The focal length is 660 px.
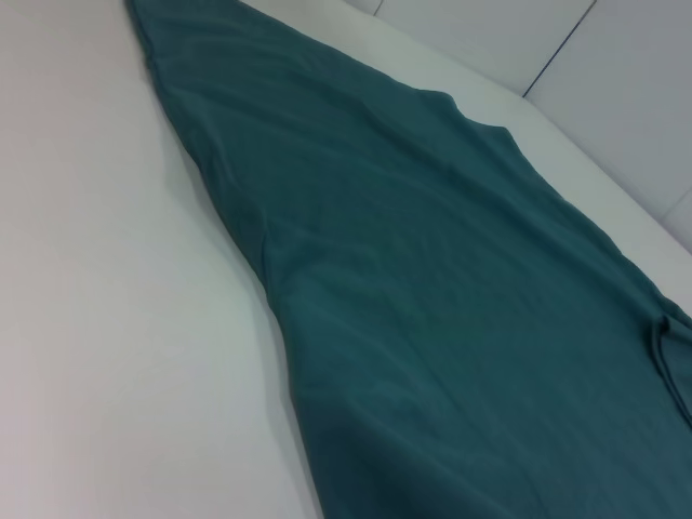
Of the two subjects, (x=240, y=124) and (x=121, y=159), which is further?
(x=240, y=124)

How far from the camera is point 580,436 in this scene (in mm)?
361

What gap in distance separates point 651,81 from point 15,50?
1047mm

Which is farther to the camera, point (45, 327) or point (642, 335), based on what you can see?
point (642, 335)

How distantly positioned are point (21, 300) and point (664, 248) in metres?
0.890

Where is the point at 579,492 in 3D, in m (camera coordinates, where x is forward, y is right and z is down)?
(0.318, 0.115, 0.109)

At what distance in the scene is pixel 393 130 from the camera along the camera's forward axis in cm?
61.2

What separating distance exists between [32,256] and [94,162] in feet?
0.269

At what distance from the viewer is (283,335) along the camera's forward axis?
29.3 cm

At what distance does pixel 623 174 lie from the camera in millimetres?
1127

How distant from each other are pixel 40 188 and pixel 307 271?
0.128 m

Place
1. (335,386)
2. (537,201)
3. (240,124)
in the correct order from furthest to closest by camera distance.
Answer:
(537,201) → (240,124) → (335,386)

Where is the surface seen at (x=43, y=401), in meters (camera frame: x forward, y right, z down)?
(0.199, -0.088, 0.041)

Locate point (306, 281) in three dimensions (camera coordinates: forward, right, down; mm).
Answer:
(328, -16, 9)

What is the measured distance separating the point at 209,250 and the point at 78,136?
87mm

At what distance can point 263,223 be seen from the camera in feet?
1.113

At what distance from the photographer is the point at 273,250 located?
329 mm

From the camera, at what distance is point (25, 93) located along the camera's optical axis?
0.326m

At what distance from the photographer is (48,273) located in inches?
9.46

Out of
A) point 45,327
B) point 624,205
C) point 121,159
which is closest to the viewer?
point 45,327

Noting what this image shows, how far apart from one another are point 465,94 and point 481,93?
0.097m

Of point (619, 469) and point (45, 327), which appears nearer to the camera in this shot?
point (45, 327)

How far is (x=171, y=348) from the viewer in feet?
0.803
